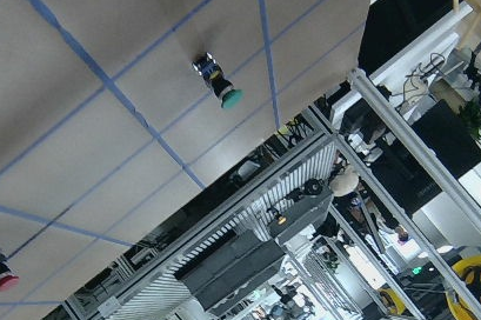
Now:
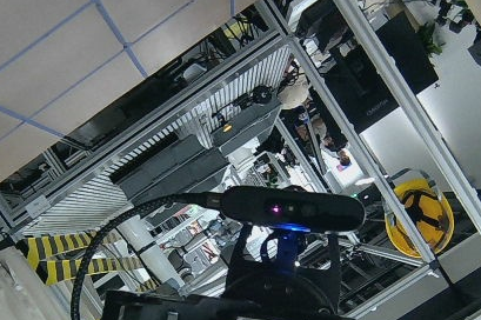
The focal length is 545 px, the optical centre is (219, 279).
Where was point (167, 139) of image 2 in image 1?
[226, 236]
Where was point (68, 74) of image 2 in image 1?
[136, 196]
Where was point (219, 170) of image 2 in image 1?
[276, 260]
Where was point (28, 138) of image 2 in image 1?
[102, 251]
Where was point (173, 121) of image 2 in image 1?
[230, 220]
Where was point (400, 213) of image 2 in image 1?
[461, 290]
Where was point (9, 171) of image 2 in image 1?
[85, 279]
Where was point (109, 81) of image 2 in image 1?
[171, 196]
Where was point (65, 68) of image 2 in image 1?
[133, 191]
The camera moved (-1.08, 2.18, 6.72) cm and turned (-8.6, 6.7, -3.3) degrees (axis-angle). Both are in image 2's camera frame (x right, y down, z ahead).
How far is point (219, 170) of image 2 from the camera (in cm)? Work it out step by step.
In image 1: (276, 260)
Lens distortion: small
Without the rotation = (276, 260) rotated by (8.6, -6.7, 3.3) degrees = (216, 179)
Disparity in y = 179 - 170 = 9 px, too small to triangulate
Depth by eye ~ 218.2 cm
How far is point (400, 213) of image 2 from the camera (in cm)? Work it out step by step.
In image 1: (461, 290)
Lens distortion: small
Without the rotation = (461, 290) rotated by (8.6, -6.7, 3.3) degrees = (391, 221)
Disparity in x = 391 - 400 = -9 px, too small to triangulate
Depth by eye ~ 177.9 cm
